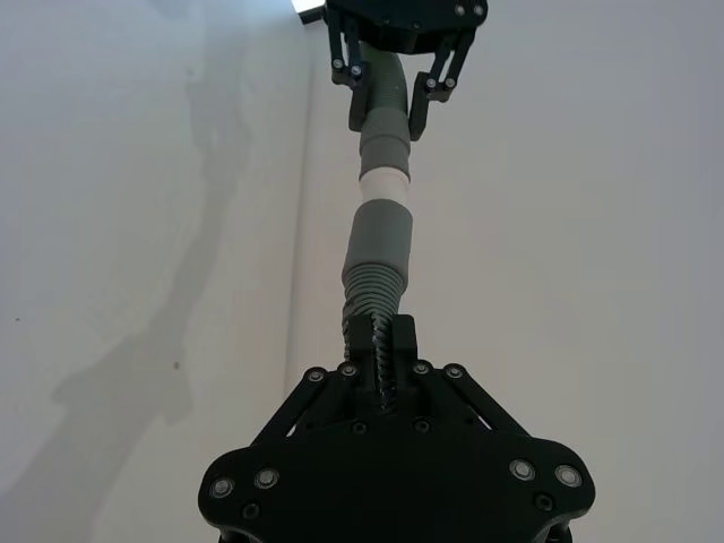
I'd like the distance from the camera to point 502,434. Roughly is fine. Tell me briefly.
About 0.12 meters from the camera.

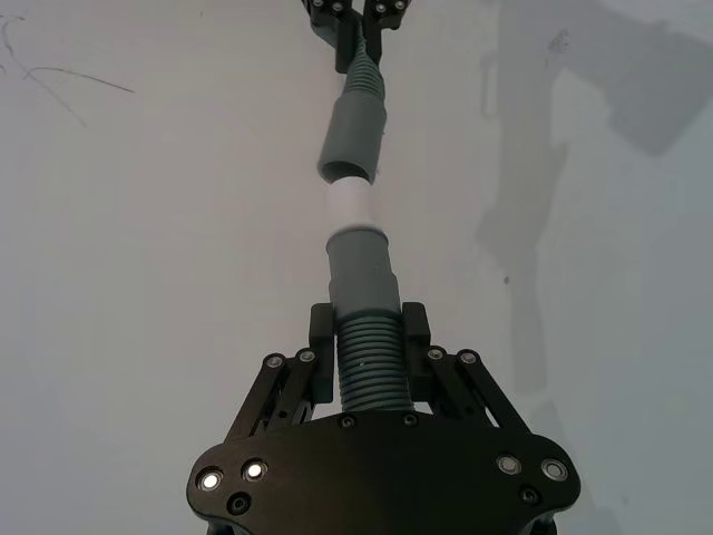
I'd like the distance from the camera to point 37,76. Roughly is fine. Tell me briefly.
About 0.34 meters from the camera.

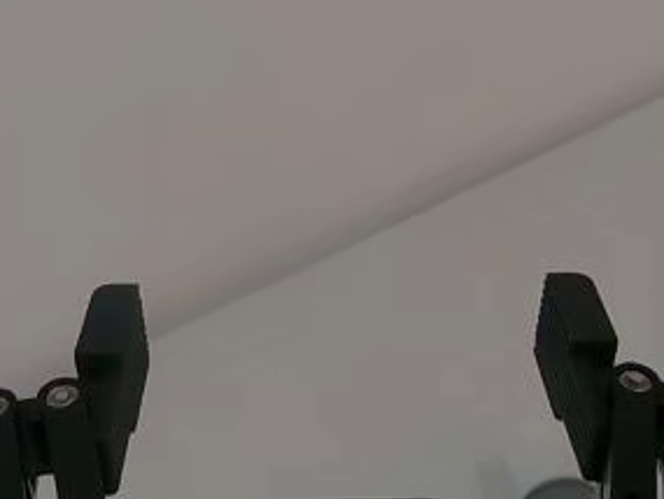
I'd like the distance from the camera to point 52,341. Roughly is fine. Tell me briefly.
About 0.40 meters from the camera.

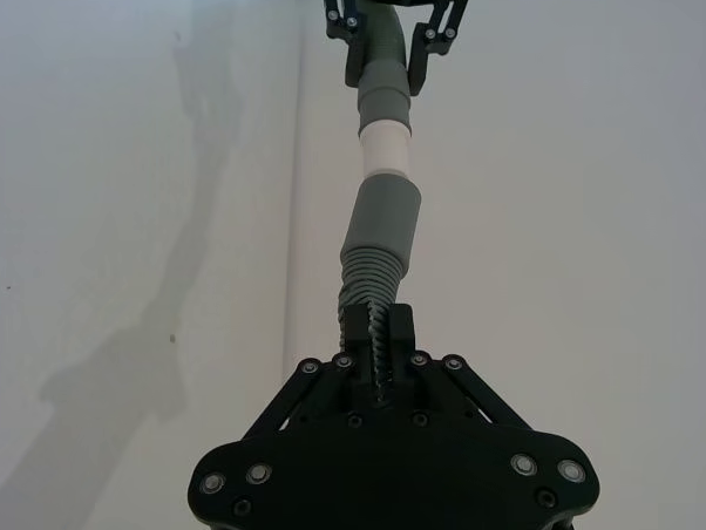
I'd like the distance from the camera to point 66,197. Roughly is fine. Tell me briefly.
About 0.24 meters from the camera.

